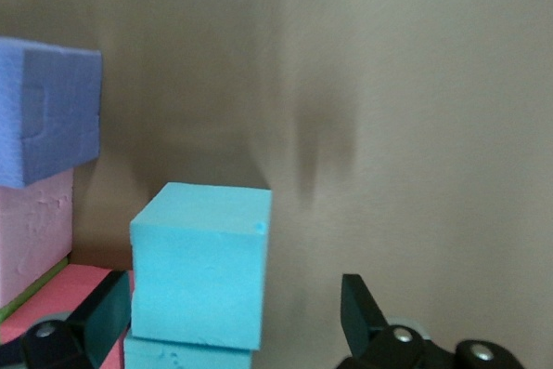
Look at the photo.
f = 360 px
### How far is the light blue matte foam cube seen at (147, 357) displaced sideways from the gripper fingers? Give it in mm.
left by 39 millimetres

### Up or down, in the image from the gripper's camera, to point the fingers at the light blue matte foam cube seen at (147, 357)?
down

### How far forward must the end effector still travel before its fingertips draw even with the pink block seen at (16, 231)? Give it in mm.
8 millimetres

### Vertical misalignment, gripper frame, to the light blue block seen at (199, 236): how much and which way? Give it in mm.
up by 31 millimetres

### What translation, sideways and vertical only, points the jaws at the pink block seen at (16, 231)? Give it in mm.
left by 106 millimetres and up by 26 millimetres

### In the photo, does the light blue block seen at (199, 236) appear to the left of the hand? Reply YES or NO.
YES

